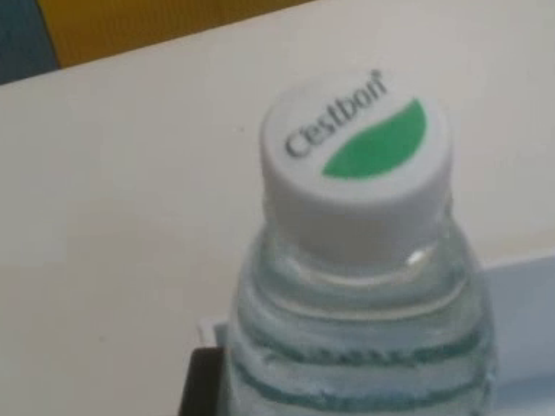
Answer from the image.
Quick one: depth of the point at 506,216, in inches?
14.5in
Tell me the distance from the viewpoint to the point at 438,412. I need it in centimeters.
17.4cm
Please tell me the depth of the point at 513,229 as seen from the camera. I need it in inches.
14.3in
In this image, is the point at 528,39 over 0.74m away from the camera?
No
